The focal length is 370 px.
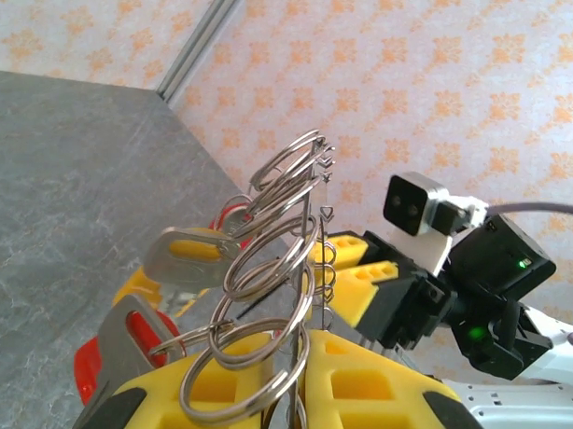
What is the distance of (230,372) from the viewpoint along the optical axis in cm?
7.1

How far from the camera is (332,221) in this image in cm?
80.8

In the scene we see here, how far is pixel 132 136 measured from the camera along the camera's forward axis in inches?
25.99

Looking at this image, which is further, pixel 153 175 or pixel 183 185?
pixel 183 185

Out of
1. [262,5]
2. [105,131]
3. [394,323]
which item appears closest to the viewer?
[394,323]

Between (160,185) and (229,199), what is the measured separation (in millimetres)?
160

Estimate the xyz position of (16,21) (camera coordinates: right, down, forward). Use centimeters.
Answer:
(-39.8, -28.4, 52.6)

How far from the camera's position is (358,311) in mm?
251

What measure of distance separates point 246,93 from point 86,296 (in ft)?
1.886

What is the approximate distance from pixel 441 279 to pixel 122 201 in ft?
1.453

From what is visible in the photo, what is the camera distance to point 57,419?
311mm

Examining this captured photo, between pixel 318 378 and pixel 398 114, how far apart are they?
28.08 inches

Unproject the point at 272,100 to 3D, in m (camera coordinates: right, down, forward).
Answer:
(-0.030, -0.251, 0.805)

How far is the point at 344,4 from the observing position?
70.8 cm

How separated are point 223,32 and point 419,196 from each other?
0.710 metres

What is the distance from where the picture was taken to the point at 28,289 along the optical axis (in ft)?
1.196

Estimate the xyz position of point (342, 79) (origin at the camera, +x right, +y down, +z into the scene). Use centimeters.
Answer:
(11.3, -27.2, 73.9)

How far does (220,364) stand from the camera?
7.2cm

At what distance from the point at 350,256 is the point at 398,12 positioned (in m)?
0.581

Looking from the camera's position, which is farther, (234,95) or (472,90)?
(234,95)

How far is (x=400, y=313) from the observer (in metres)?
0.282

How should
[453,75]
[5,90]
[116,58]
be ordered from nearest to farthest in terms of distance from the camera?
1. [5,90]
2. [453,75]
3. [116,58]

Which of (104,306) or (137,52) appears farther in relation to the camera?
(137,52)
